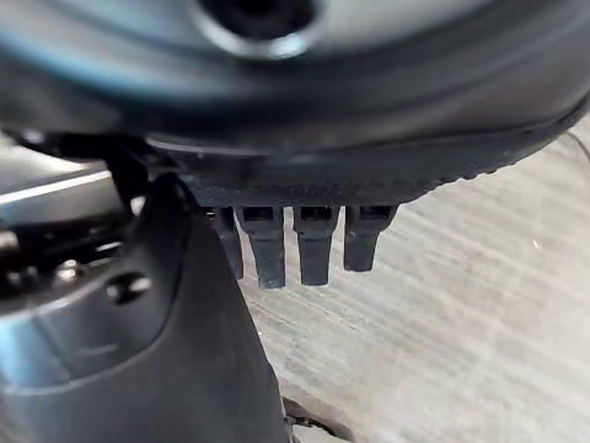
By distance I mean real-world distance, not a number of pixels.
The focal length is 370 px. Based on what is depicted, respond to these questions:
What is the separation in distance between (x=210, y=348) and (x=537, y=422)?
74.4cm

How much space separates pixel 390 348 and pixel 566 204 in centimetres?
43.1

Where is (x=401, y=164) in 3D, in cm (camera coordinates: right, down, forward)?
(2.2, -1.2, 7.5)

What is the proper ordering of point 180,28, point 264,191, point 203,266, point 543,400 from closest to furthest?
point 180,28
point 203,266
point 264,191
point 543,400

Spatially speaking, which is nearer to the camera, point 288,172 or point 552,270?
point 288,172

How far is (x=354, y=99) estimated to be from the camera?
0.056m

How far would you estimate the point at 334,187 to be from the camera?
87mm

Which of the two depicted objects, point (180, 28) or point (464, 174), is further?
point (464, 174)

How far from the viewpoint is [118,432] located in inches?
2.39

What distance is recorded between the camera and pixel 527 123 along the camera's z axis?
0.225 ft

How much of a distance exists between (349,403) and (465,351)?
22.4 cm

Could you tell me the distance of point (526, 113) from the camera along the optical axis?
67mm

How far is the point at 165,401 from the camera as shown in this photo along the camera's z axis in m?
0.062

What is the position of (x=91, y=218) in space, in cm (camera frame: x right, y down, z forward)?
(-3.1, 0.0, 5.8)

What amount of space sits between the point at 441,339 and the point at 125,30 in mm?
709

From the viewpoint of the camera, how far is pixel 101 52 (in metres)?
0.047

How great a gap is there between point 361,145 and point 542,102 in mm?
33

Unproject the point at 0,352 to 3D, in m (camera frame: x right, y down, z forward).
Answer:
(-0.039, 0.018, 0.050)

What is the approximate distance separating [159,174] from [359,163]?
38 mm

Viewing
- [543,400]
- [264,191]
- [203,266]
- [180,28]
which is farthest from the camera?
[543,400]

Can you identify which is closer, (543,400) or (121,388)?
(121,388)

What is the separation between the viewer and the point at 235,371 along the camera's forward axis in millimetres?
75

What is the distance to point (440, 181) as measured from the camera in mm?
86
